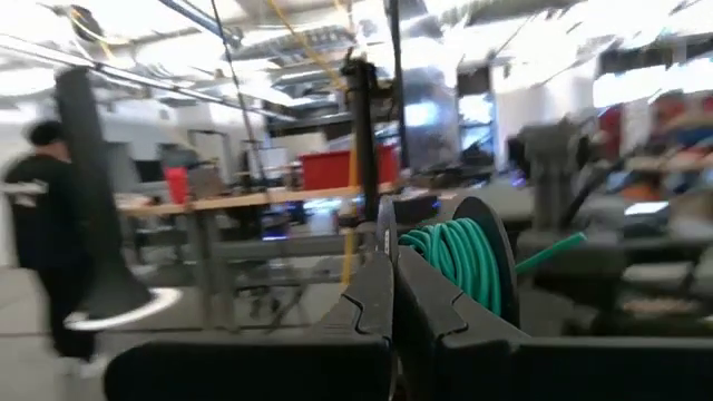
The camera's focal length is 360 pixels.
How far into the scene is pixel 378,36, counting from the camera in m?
3.99 m
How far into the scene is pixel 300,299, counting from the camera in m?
3.06 m
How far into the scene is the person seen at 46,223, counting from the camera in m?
1.70 m
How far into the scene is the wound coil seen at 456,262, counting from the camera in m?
0.11 m
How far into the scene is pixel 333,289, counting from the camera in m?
3.21 m
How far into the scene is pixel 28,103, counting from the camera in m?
3.69 m
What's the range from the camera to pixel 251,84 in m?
5.11 m
